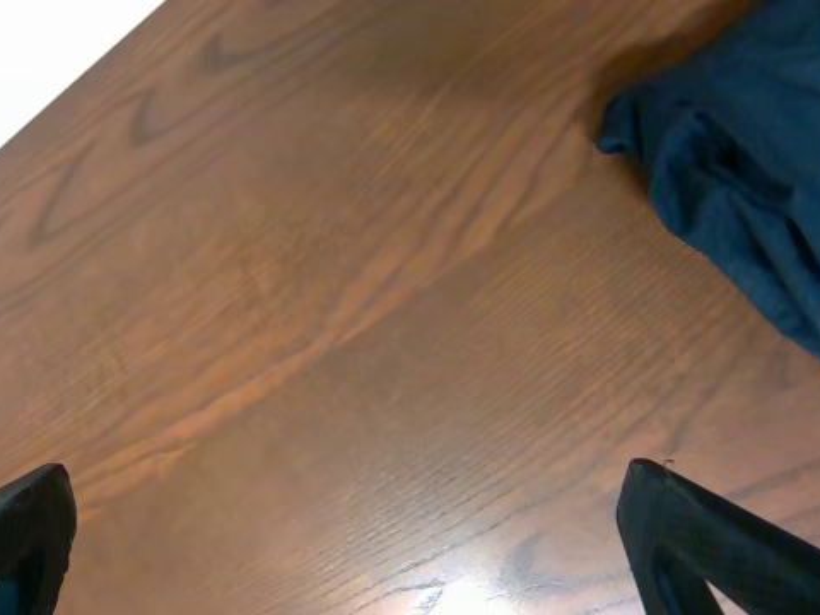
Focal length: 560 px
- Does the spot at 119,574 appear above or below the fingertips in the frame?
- Below.
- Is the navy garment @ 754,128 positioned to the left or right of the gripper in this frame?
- Right.
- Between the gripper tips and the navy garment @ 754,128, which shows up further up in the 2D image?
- The navy garment @ 754,128.
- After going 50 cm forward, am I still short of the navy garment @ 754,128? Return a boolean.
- False
